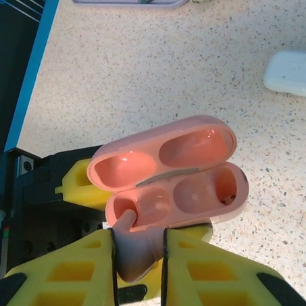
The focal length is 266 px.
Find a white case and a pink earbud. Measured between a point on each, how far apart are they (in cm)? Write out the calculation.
White case: at (298, 71), depth ≈ 26.2 cm
Pink earbud: at (136, 249), depth ≈ 8.3 cm
Gap in the image plane ≈ 19.5 cm
Depth gap = 26.2 - 8.3 = 17.9 cm
Straight-line distance = √(gap in the image plane² + depth gap²) = √(19.5² + 17.9²) = 26.5 cm
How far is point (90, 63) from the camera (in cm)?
49.7
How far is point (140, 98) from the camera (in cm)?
40.8
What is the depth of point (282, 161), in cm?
27.6
